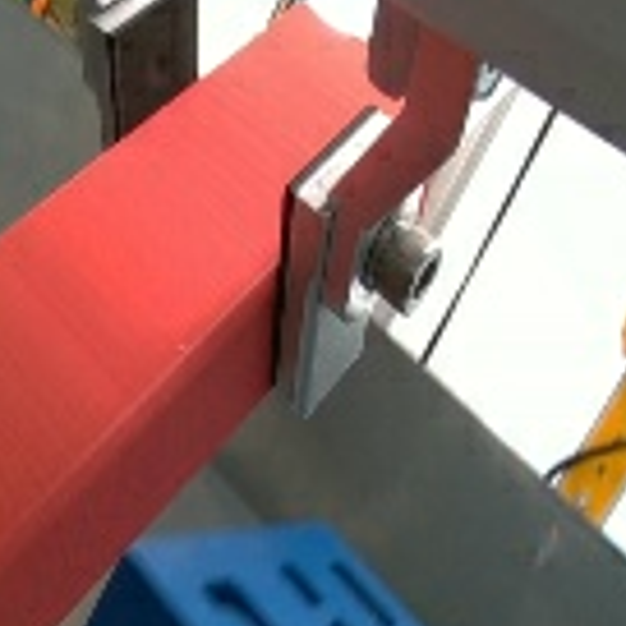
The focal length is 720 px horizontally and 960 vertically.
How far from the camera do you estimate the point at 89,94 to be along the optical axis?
0.585 metres

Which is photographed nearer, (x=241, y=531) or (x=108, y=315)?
(x=108, y=315)

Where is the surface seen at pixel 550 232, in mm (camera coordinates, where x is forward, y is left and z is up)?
(2502, -751, 186)

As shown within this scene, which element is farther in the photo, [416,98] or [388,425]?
[388,425]

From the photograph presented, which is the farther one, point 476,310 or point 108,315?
point 476,310

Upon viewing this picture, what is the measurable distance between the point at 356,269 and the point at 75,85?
1.675 ft

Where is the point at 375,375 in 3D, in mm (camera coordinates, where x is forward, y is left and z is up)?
(572, -47, -37)

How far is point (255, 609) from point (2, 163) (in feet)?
0.981

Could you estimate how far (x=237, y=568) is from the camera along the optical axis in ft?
1.052

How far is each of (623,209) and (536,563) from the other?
212.4 cm

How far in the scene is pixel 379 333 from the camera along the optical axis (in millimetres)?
578

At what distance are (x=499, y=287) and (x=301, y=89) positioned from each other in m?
2.439

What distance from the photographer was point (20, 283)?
0.363ft

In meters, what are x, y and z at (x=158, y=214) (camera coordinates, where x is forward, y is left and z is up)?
(0.122, 0.026, 0.013)

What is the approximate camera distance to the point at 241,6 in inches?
142.37

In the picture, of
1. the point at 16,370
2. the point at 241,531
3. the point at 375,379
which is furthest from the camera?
the point at 375,379

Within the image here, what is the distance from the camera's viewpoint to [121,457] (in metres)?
0.101

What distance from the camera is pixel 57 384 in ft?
0.332

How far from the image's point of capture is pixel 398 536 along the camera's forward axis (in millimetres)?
537

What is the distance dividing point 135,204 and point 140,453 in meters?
0.035

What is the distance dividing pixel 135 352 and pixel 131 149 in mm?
36

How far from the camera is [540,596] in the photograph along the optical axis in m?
0.514

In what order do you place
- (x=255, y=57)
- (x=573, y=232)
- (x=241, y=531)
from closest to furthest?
(x=255, y=57) → (x=241, y=531) → (x=573, y=232)
